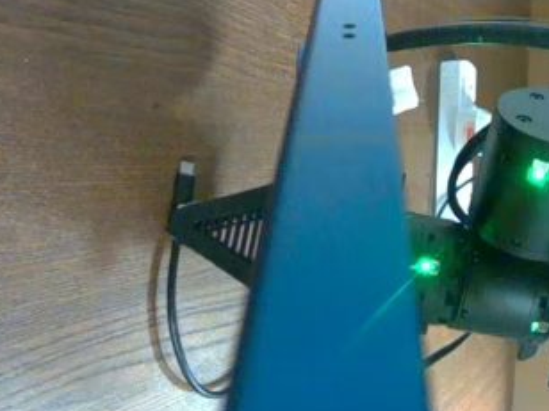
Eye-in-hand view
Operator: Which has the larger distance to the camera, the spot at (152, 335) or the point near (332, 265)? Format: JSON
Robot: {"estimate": "spot at (152, 335)"}
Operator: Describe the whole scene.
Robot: A long blue bar runs down the middle of the view, in front of a brown wood-grain surface. A black cable with a metal-tipped plug lies on the surface to the left, beside a slotted black part. On the right are black rounded robot parts with glowing green lights, and a white power strip is behind them.
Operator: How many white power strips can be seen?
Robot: There is one white power strip.
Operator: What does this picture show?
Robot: It shows a close view of black robot parts and a blue bar over a wood-grain surface with a black cable on it.
